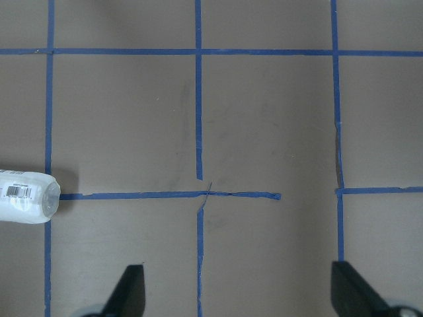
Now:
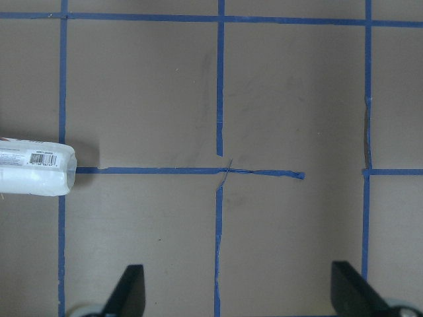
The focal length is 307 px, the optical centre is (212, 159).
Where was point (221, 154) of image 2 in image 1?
[201, 178]
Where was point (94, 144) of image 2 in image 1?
[79, 172]
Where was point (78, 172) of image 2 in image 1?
[62, 198]
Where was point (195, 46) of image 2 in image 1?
[175, 77]
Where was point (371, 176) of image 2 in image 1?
[343, 195]
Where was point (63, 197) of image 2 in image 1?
[49, 224]
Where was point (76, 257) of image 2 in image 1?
[62, 281]
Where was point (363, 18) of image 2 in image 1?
[331, 48]
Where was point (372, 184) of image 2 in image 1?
[345, 203]
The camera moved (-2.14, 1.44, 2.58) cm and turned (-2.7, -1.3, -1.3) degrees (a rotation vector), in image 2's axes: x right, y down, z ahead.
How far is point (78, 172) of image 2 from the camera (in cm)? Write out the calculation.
In image 1: (62, 198)
Lens distortion: small
Corrected for the turn = (62, 198) rotated by (2.7, 1.3, 1.3) degrees = (71, 180)
Shift in y = 180 - 172 = 8 px, too small to triangulate
Depth by eye ≈ 47.5 cm
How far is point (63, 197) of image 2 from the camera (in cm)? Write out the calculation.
In image 1: (49, 224)
Lens distortion: small
Corrected for the turn = (49, 224) rotated by (2.7, 1.3, 1.3) degrees = (58, 205)
Shift in y = 205 - 197 = 8 px, too small to triangulate
Depth by eye ≈ 47.4 cm
